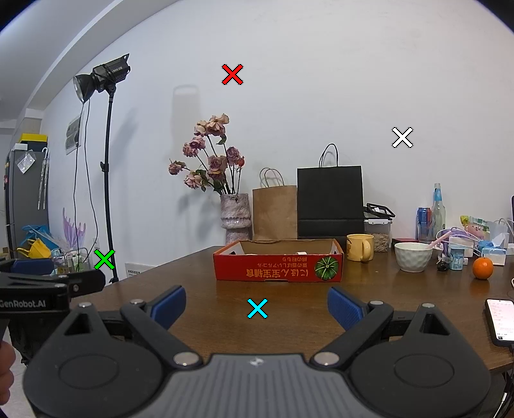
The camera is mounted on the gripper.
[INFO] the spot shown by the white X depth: 31.6 inches.
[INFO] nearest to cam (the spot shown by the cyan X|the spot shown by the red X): The spot shown by the cyan X.
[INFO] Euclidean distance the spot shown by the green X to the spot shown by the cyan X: 64.9 inches.
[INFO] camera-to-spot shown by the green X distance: 61.8 inches.
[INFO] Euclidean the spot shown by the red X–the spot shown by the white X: 34.2 inches.
